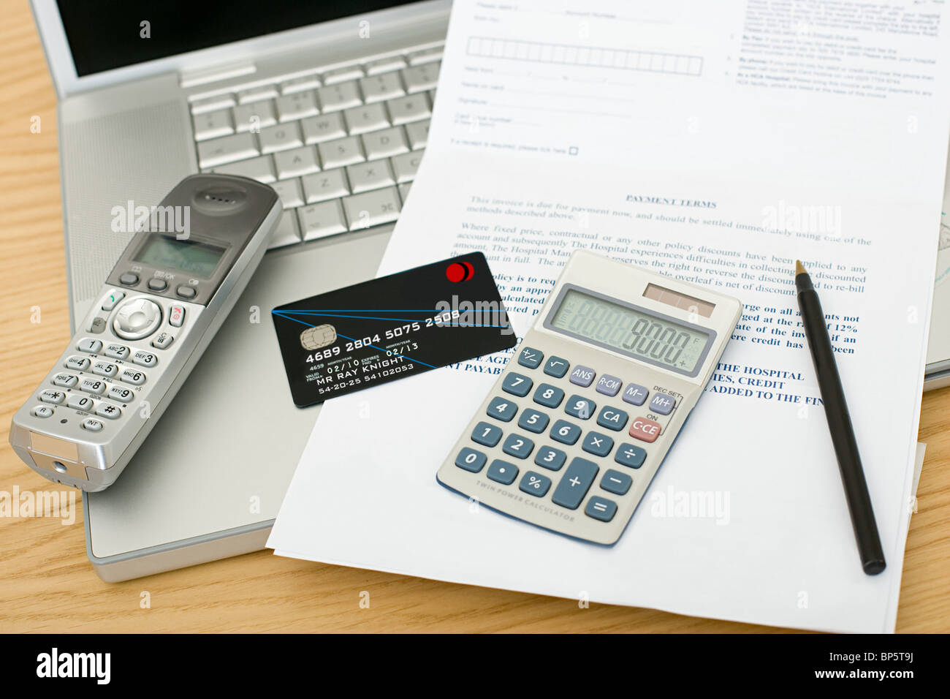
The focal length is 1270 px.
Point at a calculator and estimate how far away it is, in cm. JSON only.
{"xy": [593, 398], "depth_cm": 46.0}
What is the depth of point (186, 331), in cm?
46.8
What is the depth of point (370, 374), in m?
0.478
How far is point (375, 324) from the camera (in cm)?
49.0
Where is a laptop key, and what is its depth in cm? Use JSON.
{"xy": [251, 168], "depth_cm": 53.3}
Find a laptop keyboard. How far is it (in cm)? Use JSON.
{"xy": [326, 141], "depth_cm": 53.9}
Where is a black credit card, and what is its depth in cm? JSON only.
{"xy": [390, 328], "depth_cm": 48.9}
